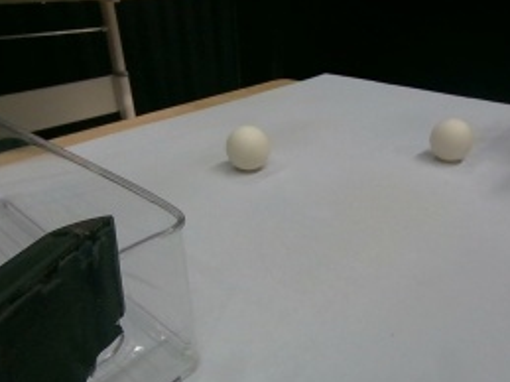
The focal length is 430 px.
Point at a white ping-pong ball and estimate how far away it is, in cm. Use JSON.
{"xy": [451, 134], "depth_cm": 39.5}
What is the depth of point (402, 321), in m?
0.229
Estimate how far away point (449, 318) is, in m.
0.232
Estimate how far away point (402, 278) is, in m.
0.261
